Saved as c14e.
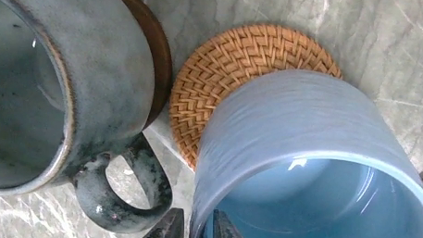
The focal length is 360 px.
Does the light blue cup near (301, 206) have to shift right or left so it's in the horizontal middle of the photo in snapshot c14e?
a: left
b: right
a
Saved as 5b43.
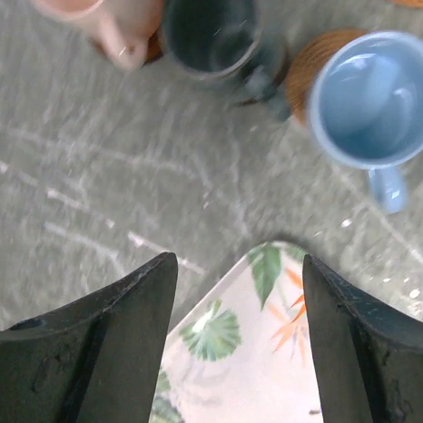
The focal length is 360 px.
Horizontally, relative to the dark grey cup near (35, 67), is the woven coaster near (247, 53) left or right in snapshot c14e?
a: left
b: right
b
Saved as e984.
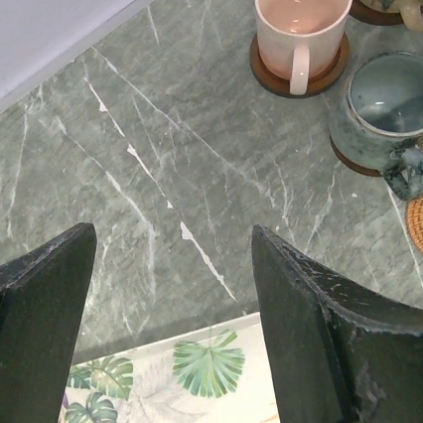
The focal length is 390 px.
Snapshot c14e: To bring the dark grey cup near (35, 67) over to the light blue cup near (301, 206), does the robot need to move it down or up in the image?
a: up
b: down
b
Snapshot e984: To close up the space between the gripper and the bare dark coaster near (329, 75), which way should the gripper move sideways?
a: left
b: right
b
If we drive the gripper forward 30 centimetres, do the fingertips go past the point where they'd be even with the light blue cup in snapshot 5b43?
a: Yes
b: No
a
